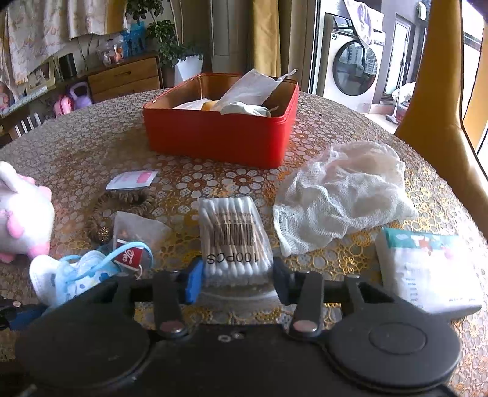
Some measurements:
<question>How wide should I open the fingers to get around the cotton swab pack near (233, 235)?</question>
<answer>41 mm</answer>
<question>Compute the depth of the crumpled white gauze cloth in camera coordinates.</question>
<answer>192 mm</answer>
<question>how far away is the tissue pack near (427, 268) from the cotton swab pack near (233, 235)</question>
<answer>157 mm</answer>
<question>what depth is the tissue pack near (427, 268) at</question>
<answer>130 mm</answer>
